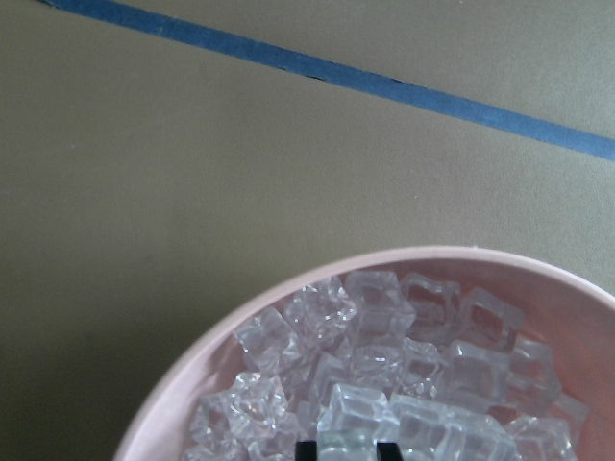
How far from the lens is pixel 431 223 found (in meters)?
0.223

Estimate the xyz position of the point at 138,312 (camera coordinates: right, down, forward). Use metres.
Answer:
(-0.084, 0.041, 0.219)

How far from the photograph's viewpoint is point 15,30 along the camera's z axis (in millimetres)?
206

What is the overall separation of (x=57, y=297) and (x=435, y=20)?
22.8 cm

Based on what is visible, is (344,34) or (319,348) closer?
(319,348)

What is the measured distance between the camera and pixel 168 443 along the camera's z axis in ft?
0.555

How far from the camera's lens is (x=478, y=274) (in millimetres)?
163

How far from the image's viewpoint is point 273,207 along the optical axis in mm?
218

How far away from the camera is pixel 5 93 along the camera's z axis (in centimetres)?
20.8

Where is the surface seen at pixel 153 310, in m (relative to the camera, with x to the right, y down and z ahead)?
(-0.077, 0.040, 0.219)

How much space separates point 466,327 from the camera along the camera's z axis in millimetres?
181

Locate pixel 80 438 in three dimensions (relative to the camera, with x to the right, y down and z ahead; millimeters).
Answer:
(-114, 105, 222)

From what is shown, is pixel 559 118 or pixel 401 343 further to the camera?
pixel 559 118

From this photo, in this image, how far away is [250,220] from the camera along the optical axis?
218mm

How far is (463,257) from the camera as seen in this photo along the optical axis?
128 mm

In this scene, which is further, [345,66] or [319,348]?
[345,66]

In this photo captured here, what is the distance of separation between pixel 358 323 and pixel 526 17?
0.172 metres

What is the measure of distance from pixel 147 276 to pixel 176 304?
20mm

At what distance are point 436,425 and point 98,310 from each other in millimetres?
163

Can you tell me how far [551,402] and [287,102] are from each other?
0.175m

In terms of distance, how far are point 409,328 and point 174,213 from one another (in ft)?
0.401
